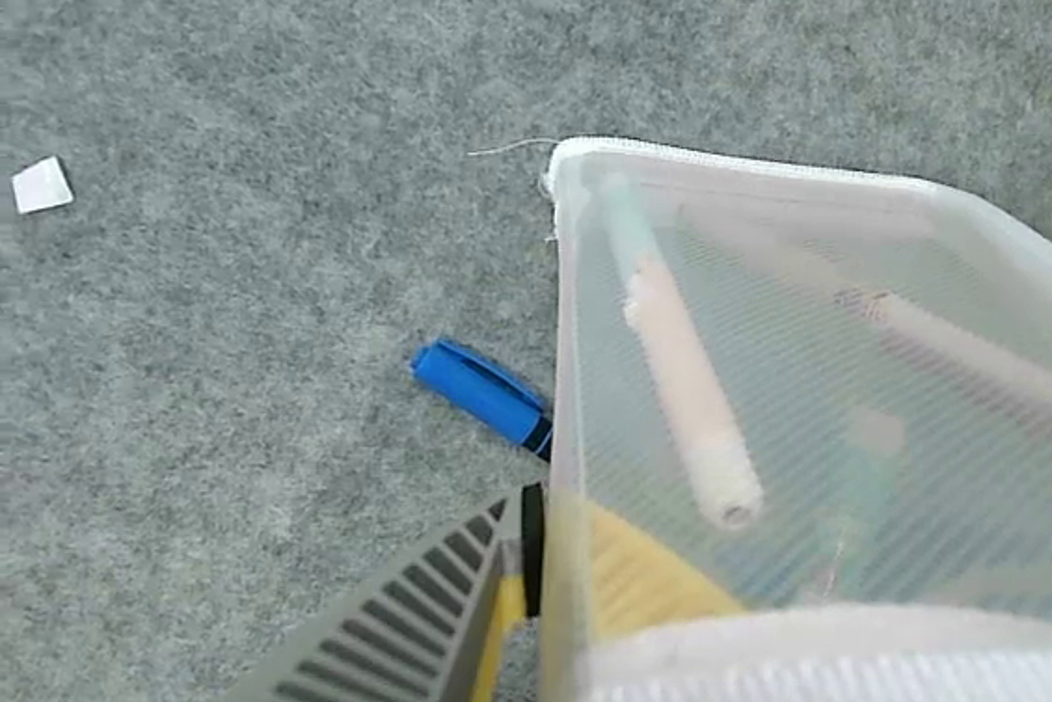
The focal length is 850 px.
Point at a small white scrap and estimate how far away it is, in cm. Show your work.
Position in the image: (41, 185)
Edges: (32, 164), (47, 208)
Size in pixels = sqrt((47 - 32)**2 + (208 - 164)**2) = 46 px
Real size ~ 1.3 cm
Distance = focal length * real size / size in pixels = 850 * 1.3 / 46 = 24.0 cm
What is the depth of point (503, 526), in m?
0.105
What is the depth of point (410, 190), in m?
0.236
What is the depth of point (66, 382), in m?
0.228
